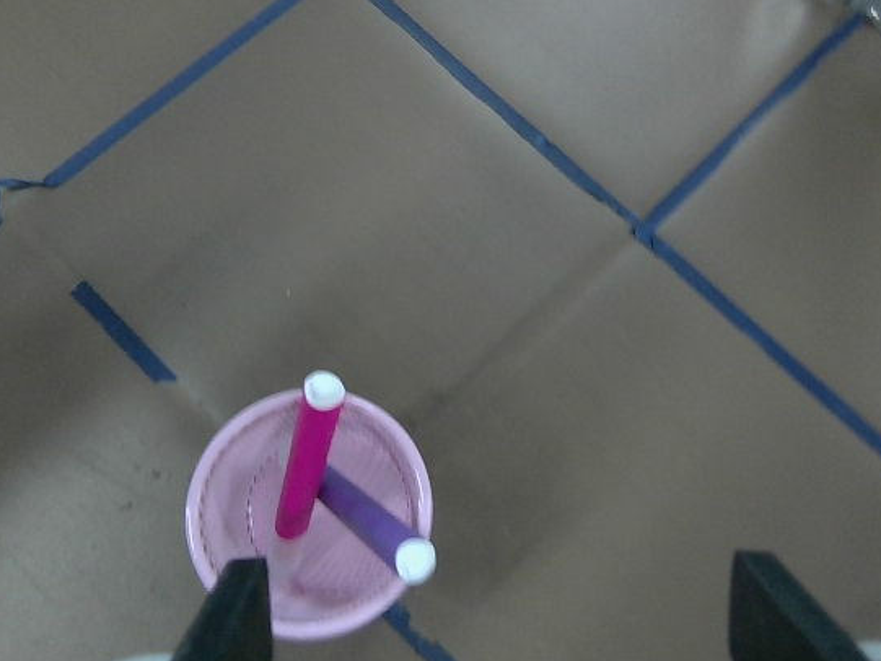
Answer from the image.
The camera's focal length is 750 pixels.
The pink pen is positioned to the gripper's left.
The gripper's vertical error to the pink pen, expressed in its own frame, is 0.5 inches up.
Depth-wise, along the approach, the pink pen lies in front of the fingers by 4.4 inches.
